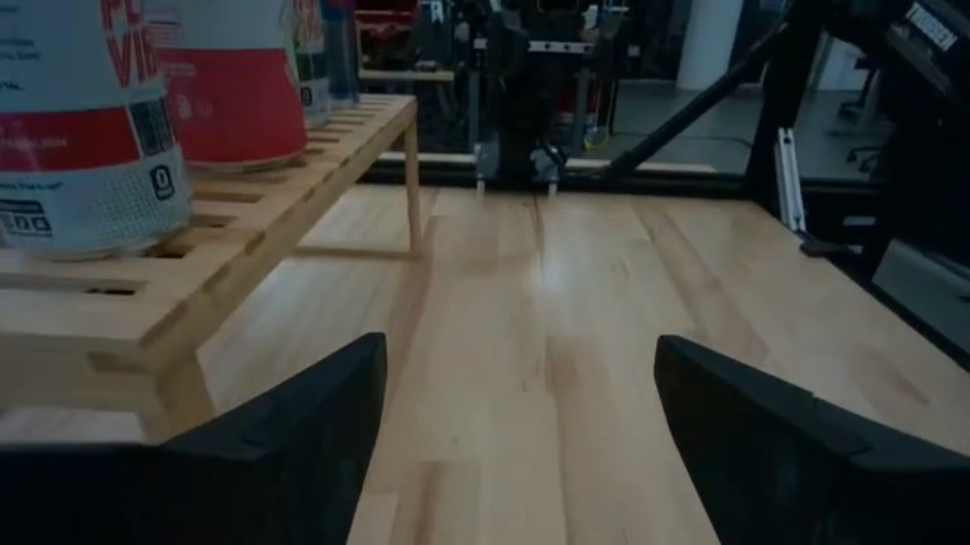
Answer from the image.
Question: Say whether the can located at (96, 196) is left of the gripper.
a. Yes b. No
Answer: a

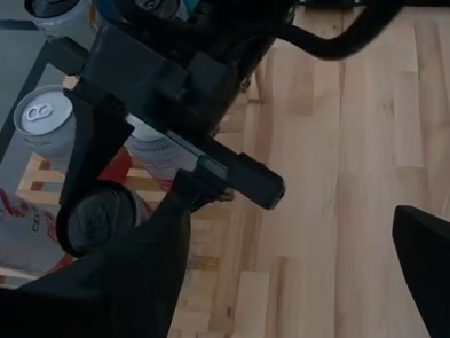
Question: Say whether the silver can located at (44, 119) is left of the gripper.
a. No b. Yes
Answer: b

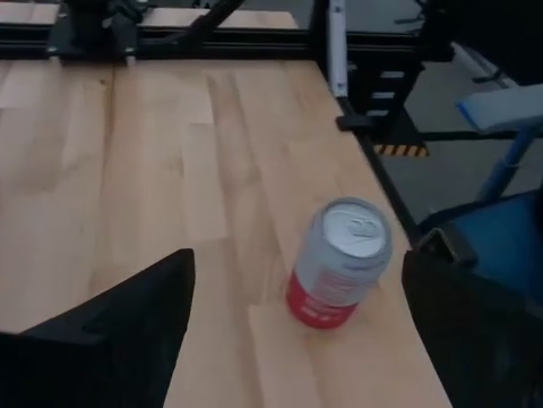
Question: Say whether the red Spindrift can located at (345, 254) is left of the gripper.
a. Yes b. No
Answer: b

